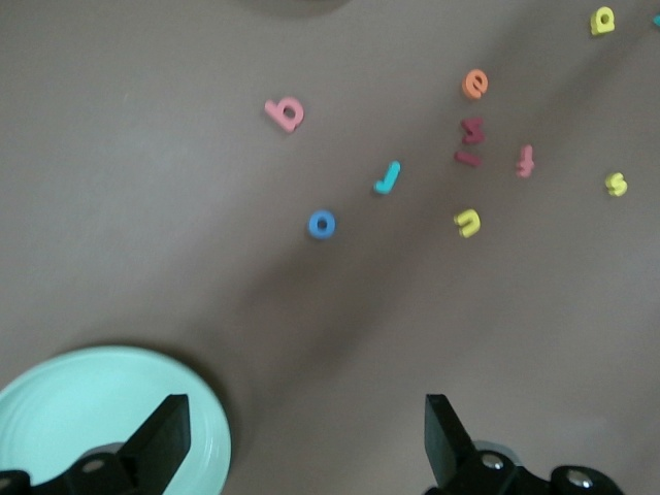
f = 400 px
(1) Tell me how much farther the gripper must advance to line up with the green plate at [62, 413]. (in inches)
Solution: roughly 6.5 inches
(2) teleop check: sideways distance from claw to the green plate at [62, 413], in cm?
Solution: left by 22.0 centimetres
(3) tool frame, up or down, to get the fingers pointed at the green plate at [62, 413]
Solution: down
